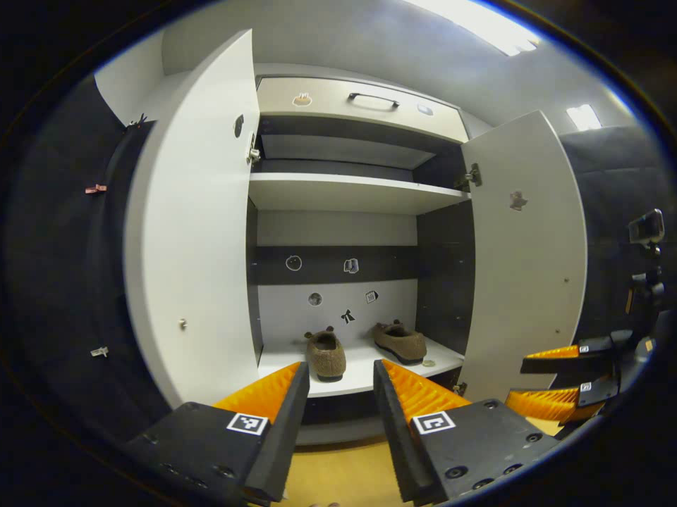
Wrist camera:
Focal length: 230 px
is the dark handle at (372, 101) nearer to camera compared to the surface at (385, 260)
(Y/N) -> Y.
which is nearer, the surface at (379, 88) or the surface at (230, 153) -> The surface at (230, 153).
Where along the depth axis is the surface at (312, 89), counting from the camera? -> 15.5 inches.
